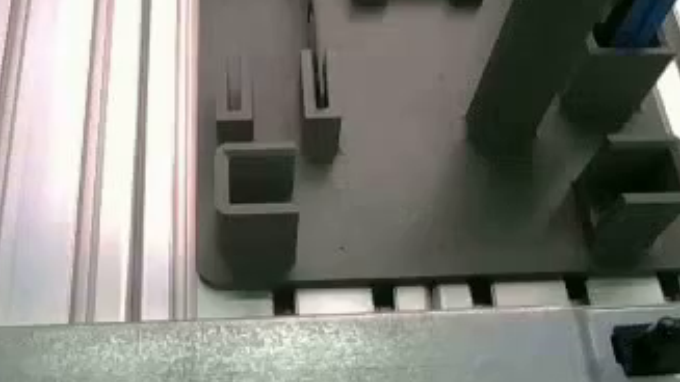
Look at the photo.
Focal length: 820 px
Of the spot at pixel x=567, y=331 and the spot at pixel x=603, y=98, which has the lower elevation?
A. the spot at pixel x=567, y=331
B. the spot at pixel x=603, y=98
B. the spot at pixel x=603, y=98

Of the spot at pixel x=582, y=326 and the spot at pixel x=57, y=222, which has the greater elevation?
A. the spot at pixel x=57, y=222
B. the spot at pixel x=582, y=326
B. the spot at pixel x=582, y=326

